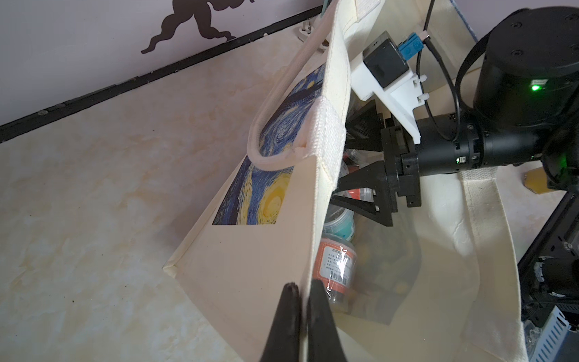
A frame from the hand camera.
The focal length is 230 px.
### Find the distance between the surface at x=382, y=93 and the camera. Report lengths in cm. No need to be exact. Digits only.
19

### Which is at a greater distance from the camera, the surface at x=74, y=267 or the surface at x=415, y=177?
surface at x=74, y=267

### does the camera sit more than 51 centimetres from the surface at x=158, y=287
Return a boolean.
false

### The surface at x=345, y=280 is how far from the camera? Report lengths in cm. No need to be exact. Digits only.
28

